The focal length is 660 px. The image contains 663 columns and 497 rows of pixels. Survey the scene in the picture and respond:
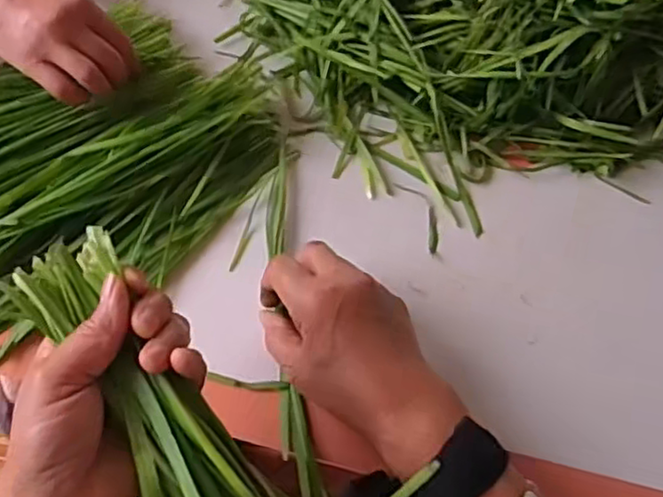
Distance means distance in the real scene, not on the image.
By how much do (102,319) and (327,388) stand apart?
0.446 ft

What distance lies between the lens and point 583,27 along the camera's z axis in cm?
50.4

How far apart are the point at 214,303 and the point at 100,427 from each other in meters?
0.16

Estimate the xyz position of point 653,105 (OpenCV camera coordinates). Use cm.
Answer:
(26.7, -12.0, 56.9)

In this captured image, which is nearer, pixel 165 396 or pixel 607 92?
pixel 165 396

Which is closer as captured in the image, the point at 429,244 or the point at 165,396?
the point at 165,396

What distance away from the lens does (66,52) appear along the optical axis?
1.462 feet

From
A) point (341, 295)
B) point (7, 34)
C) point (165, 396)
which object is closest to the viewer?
point (165, 396)

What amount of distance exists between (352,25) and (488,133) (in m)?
0.14

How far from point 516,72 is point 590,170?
105mm

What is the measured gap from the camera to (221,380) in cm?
42.8

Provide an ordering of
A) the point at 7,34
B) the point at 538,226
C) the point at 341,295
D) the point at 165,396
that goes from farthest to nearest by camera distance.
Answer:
the point at 538,226
the point at 7,34
the point at 341,295
the point at 165,396

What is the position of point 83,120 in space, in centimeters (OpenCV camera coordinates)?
(-19.1, -9.8, 49.1)

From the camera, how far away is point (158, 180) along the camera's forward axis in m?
0.47

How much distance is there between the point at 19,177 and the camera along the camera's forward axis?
46.8 centimetres

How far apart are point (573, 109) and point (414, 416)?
11.87 inches

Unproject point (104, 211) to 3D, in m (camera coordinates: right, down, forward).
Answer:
(-0.162, -0.027, 0.463)

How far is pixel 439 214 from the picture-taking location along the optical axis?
1.693 feet

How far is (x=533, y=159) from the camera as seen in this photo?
21.96 inches

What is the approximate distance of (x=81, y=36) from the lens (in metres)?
0.45

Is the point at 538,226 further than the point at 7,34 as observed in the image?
Yes

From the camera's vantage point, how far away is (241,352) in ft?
1.46

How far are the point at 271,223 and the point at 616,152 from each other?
28.3cm
